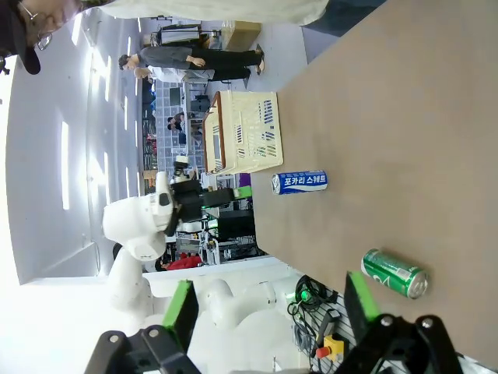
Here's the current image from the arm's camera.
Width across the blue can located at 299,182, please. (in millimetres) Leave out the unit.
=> 50
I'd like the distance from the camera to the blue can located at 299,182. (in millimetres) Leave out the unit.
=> 657
